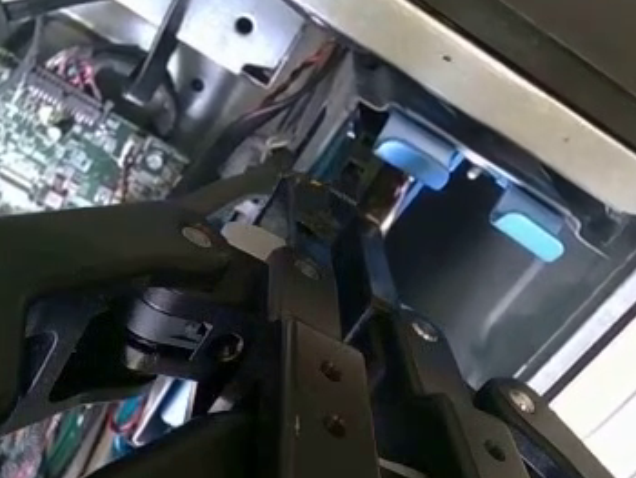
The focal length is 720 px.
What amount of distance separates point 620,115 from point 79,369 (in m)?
0.10

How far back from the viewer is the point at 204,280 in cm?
10.6

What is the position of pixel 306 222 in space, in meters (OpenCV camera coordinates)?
(-0.002, -0.003, 0.138)

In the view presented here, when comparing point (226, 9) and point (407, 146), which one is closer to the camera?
point (407, 146)

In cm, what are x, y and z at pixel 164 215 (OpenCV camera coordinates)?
(-2.4, -0.4, 11.0)

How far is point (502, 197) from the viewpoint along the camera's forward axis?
157 millimetres

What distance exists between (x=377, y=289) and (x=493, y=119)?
0.04m

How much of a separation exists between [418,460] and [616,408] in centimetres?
31.3

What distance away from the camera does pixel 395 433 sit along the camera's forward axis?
0.10m

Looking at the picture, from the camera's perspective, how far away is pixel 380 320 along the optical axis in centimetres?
12.5

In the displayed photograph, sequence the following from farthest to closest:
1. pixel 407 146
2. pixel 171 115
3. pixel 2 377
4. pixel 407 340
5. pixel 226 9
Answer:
pixel 171 115 → pixel 226 9 → pixel 407 146 → pixel 407 340 → pixel 2 377

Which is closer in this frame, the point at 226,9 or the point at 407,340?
the point at 407,340

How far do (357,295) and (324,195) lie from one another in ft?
0.09

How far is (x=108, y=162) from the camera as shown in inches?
11.74

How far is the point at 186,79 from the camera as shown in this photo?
11.56 inches

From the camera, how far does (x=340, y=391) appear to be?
0.289ft

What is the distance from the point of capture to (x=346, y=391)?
0.09 m

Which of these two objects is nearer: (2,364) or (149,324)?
(2,364)

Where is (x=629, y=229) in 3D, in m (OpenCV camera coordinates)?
(0.067, -0.002, 0.155)

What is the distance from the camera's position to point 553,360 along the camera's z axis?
0.16 meters

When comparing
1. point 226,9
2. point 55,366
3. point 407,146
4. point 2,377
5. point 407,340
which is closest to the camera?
point 2,377

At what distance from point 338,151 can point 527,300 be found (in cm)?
7.1

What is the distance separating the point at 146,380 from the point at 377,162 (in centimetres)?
7.6
